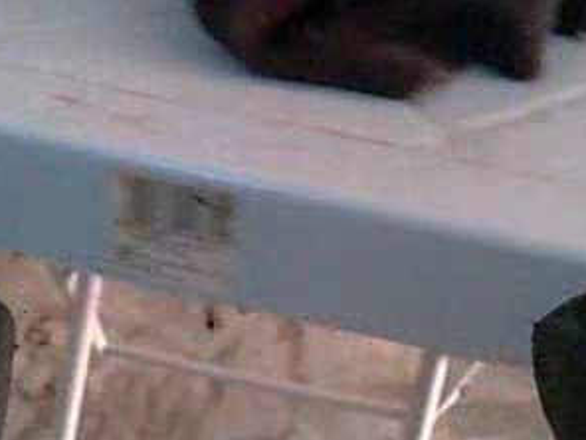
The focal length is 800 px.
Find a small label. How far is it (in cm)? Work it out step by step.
Pixel: (171, 226)
Edge pixels: (116, 225), (233, 246)
Span in the image = √((233 - 116)² + (246 - 225)²) = 119 px
Physical span ≈ 3.0 cm
Distance from the camera = focal length × physical span / span in the image = 800 × 3.0 / 119 = 20.2 cm
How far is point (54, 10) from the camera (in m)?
0.249
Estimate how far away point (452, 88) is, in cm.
23.2
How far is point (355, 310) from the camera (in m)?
0.201
